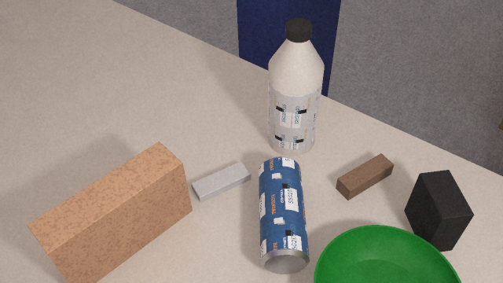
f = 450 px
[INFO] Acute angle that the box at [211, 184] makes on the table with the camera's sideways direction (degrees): 30 degrees
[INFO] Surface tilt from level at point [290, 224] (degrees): 15 degrees
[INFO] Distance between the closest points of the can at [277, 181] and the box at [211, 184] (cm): 1.4 centimetres
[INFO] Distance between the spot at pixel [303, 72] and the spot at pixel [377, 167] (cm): 16.2 centimetres
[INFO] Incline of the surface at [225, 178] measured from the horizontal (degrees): 0 degrees
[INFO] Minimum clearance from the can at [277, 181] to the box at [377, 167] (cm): 4.7 centimetres
